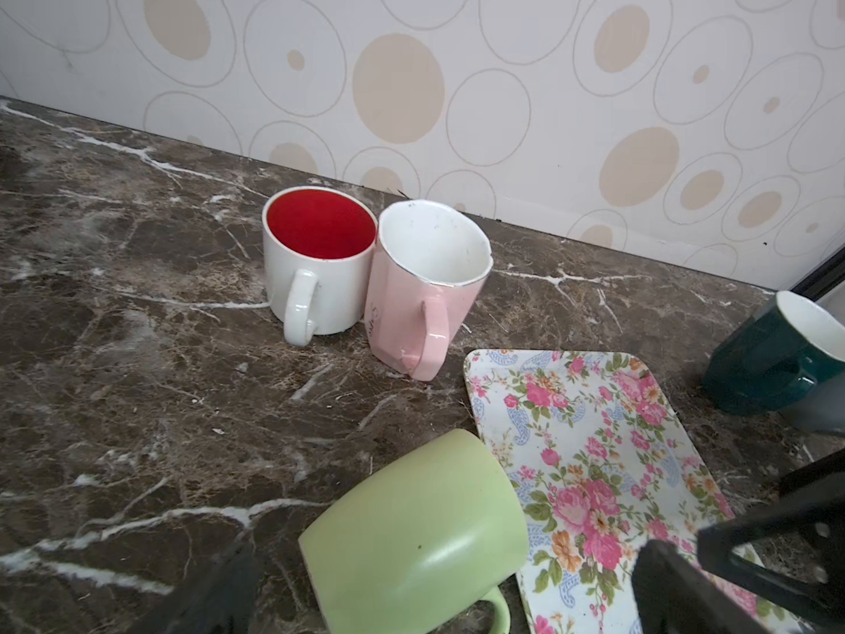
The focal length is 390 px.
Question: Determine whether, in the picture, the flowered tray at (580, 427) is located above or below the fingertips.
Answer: above

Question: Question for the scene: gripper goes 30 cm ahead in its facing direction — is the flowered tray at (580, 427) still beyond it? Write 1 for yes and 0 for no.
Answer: 0

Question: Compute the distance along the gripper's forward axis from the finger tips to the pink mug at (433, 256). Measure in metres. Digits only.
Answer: 0.244

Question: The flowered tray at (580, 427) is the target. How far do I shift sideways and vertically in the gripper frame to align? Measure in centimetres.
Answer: right: 12.3 and down: 13.2

